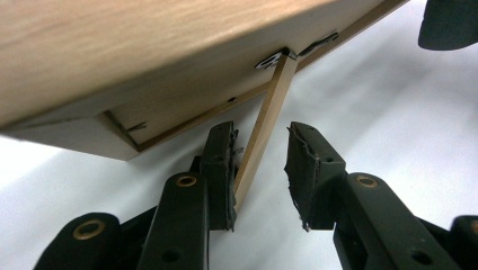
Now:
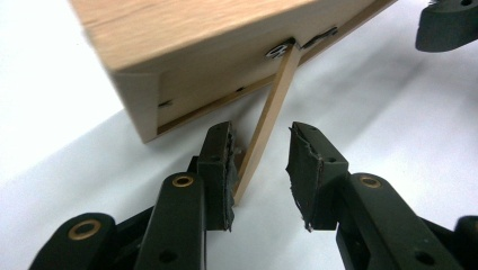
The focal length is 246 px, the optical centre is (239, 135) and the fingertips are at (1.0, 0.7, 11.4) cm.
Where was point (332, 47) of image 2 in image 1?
[331, 53]
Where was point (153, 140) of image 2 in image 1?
[136, 157]
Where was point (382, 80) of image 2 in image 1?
[382, 84]
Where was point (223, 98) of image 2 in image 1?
[214, 109]
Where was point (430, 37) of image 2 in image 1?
[436, 32]
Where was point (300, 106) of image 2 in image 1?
[296, 113]
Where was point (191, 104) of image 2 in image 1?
[172, 121]
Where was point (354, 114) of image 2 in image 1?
[353, 118]
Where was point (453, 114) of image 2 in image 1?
[459, 121]
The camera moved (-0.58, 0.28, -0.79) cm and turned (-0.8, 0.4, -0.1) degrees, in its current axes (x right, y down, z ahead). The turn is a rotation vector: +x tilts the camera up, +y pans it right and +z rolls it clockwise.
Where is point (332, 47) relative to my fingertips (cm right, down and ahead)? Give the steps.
In image 1: (331, 53)
Lens distortion: small
With the camera's turn undone = (331, 53) rotated by (0.8, -0.4, 0.1) degrees = (330, 50)
Shift in y = 50 - 47 = 3 px, too small to triangulate
Depth ≈ 21.2 cm
Right of the camera = (x - centre x) * depth / focal length = (332 - 239) * 21.2 / 246 = 8.0 cm
Down from the camera = (y - centre y) * depth / focal length = (47 - 135) * 21.2 / 246 = -7.6 cm
From the fingertips = (right, down, depth) - fingertips = (8.0, -7.6, 21.2) - (1.0, 0.7, 11.4) = (7.0, -8.3, 9.8) cm
Between the fingers? no
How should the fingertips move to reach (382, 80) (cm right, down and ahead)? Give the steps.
In image 1: (382, 84)
Lens distortion: small
With the camera's turn undone = (382, 84) rotated by (0.8, -0.4, 0.1) degrees = (380, 81)
Shift in x = 380 - 382 = -2 px, too small to triangulate
Depth ≈ 20.1 cm
Right of the camera ≈ 11.9 cm
Down from the camera ≈ -4.5 cm
From the fingertips = (right, down, depth) - fingertips = (11.9, -4.5, 20.1) - (1.0, 0.7, 11.4) = (10.9, -5.2, 8.7) cm
Between the fingers? no
